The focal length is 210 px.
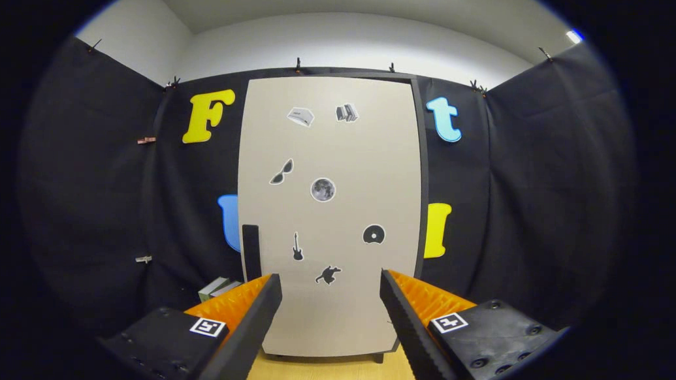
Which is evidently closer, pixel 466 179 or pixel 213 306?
pixel 213 306

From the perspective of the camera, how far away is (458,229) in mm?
827

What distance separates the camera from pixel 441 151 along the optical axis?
82.5cm

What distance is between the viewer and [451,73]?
96.5 centimetres

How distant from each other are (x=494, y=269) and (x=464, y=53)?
150.5cm

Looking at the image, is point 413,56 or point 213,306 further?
point 413,56

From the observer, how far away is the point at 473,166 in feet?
2.72

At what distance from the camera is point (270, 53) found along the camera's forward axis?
966mm

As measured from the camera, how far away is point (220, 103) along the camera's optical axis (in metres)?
0.80

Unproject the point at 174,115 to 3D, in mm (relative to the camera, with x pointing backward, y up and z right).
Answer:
(-803, 437, -845)

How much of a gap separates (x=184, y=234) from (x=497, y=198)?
1.44 metres

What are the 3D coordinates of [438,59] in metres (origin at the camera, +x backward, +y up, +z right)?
(-0.965, 0.911, 0.629)

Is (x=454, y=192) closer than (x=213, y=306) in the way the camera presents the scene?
No

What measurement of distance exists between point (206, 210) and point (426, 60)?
1488mm

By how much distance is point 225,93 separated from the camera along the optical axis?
2.627 feet

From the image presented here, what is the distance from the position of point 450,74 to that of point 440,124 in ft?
1.73

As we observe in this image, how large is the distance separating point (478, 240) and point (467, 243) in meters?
0.07

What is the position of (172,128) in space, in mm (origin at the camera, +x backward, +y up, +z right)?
(-795, 347, -825)

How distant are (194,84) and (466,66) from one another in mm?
1622

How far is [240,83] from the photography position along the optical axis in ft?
2.74

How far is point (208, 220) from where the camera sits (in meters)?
0.80
